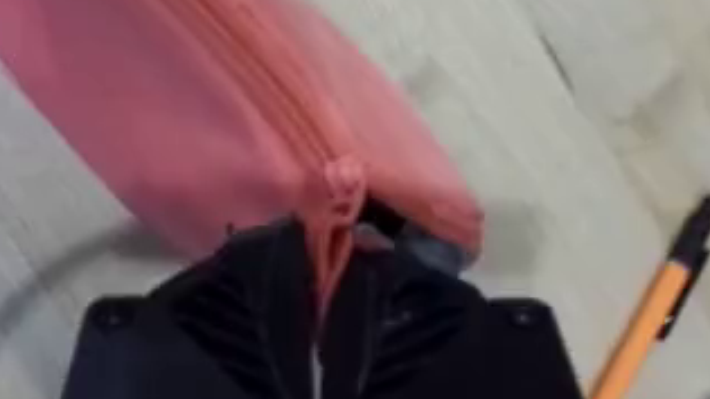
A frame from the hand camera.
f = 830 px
<question>What distance is point (431, 116) from the camera at? Give it in cm.</question>
<answer>34.4</answer>
<question>the camera and the orange pen at (652, 309) less than 50 cm apart?</question>
<answer>Yep.</answer>
<question>Quick one: depth of point (528, 179)? Give it in cm.</question>
<answer>35.1</answer>
<question>Report the depth value at point (681, 46). Give it in cm.</question>
<answer>36.0</answer>
<question>Does point (571, 201) fall at a range of less than 14 cm from the camera?</question>
<answer>Nope.</answer>
